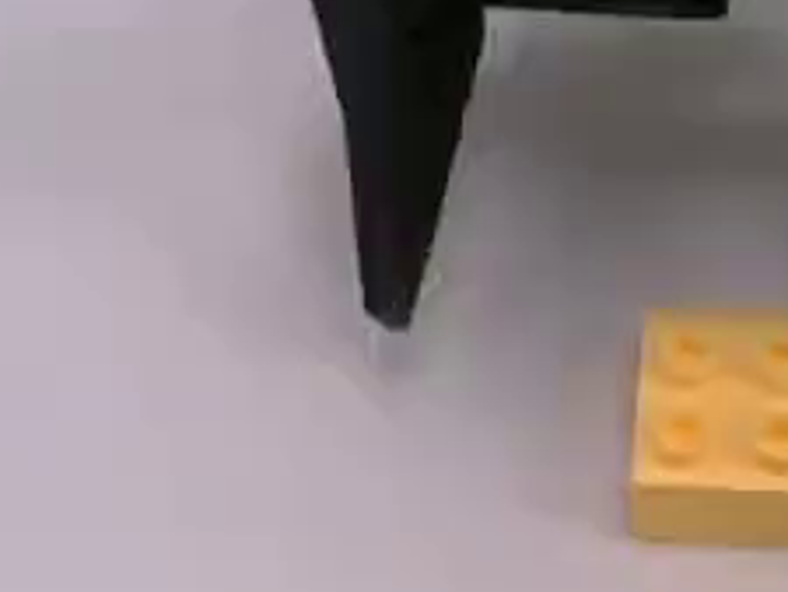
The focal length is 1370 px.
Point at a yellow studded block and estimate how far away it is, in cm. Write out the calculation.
Position in the image: (733, 383)
Opposite edges: (730, 317), (730, 544)
Size in pixels = 544 − 317 = 227 px
Physical size ≈ 3.9 cm
Distance = focal length × physical size ÷ size in pixels = 1370 × 3.9 ÷ 227 = 23.5 cm
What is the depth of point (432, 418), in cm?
25.5
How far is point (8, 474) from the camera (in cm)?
25.2
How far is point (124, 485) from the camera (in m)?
0.250
